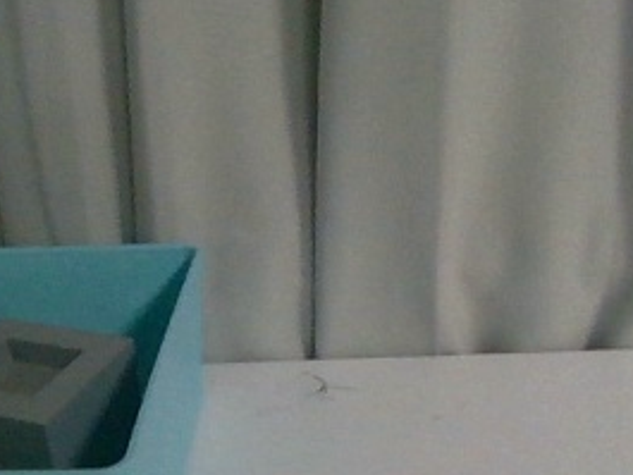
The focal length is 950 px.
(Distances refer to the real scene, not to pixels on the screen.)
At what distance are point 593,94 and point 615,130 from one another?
0.104ft

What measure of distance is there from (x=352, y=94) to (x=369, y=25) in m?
0.041

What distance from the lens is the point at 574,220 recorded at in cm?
63.6

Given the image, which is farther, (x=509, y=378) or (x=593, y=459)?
(x=509, y=378)

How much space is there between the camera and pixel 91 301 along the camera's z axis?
60.3cm

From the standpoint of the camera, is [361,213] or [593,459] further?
[361,213]

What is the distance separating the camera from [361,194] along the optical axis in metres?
0.604

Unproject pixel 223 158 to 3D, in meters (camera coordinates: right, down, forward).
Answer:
(-0.057, -0.047, 0.596)

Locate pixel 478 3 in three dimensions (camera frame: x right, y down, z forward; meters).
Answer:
(0.091, -0.129, 0.556)

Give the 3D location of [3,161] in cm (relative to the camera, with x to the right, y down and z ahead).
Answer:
(-19.2, -4.6, 59.5)

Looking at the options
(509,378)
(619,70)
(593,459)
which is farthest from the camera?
(509,378)

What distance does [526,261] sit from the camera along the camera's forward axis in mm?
648

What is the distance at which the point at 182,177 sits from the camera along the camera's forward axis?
1.947 ft

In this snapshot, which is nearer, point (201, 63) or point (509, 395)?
point (201, 63)

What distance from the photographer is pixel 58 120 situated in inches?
22.75

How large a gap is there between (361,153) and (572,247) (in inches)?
6.46

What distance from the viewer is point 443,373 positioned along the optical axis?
650 millimetres

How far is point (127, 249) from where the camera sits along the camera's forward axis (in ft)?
1.939

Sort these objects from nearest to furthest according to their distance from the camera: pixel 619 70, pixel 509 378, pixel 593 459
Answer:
1. pixel 593 459
2. pixel 619 70
3. pixel 509 378

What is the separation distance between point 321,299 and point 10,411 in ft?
0.808

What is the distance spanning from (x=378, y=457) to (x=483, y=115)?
21.7 cm

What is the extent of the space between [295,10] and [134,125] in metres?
0.115

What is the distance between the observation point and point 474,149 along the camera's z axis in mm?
603
